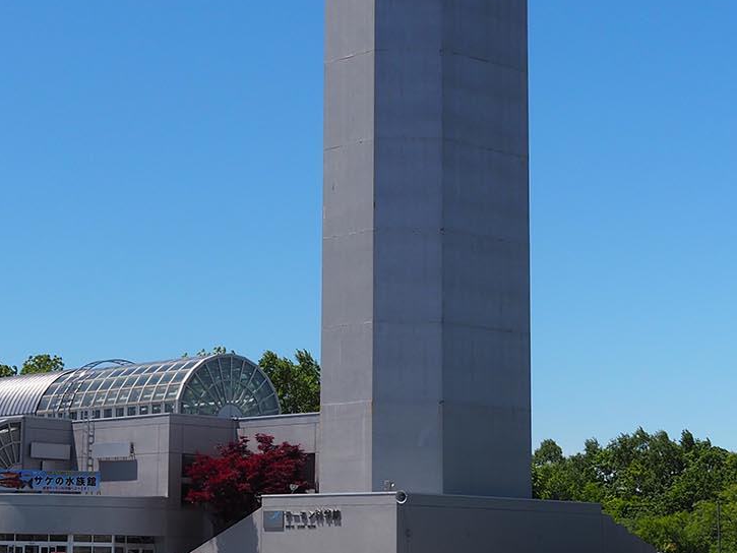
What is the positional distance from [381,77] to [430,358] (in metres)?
11.2

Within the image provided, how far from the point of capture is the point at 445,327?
62988mm

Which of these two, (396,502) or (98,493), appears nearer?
(396,502)

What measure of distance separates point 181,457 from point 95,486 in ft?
16.0

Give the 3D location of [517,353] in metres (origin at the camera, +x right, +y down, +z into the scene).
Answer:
(5.95, 3.06, 65.46)

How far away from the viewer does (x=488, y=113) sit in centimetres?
6531

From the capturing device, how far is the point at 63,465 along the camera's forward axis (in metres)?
75.4

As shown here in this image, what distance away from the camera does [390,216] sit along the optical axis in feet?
207

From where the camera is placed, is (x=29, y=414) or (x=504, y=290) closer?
(x=504, y=290)

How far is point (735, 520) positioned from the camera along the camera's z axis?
70.1 m

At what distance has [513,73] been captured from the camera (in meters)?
66.6

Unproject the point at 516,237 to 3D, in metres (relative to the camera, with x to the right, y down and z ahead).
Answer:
(5.98, -1.61, 65.97)

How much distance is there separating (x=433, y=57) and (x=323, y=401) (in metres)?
14.4

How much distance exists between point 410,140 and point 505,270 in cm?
669

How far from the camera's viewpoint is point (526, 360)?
216 ft

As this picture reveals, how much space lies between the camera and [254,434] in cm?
7384

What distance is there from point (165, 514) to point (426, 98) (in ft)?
71.3

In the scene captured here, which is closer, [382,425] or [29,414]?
[382,425]

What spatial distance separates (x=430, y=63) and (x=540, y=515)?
18.1m

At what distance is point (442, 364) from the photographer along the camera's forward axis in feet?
206

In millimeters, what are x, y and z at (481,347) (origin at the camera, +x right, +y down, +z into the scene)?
(4401, 2762, 64105)
